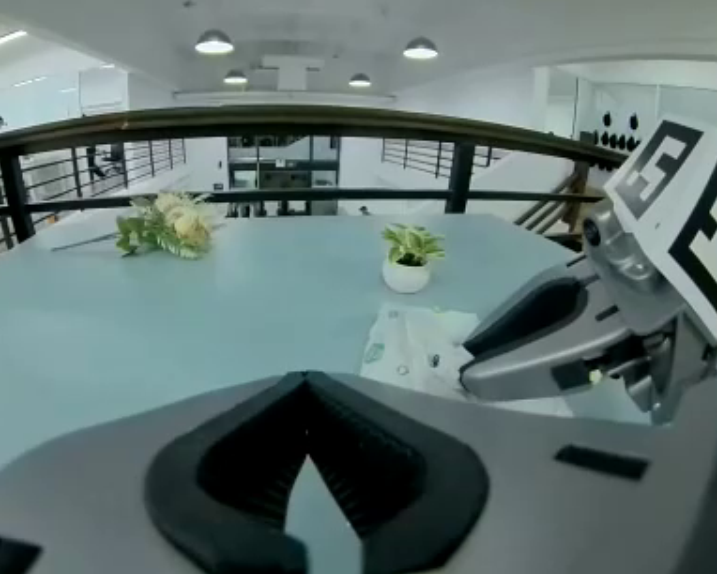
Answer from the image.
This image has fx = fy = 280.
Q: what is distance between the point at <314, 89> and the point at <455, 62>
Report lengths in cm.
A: 305 centimeters
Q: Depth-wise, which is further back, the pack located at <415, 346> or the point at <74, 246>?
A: the point at <74, 246>
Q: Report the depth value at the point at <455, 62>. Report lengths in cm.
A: 441 centimeters
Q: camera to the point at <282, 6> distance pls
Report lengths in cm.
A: 298 centimeters
